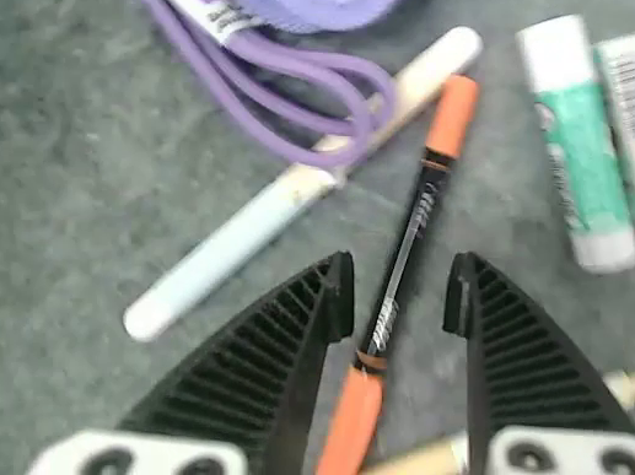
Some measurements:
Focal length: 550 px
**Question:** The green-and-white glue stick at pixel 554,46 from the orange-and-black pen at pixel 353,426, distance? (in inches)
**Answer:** 5.5in

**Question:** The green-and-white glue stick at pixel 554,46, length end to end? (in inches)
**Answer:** 3.3in

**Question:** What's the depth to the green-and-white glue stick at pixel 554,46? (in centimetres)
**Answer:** 17.7cm

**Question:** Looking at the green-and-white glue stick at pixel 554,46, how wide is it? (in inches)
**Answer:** 0.7in

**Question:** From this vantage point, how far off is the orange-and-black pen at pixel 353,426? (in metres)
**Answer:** 0.180m

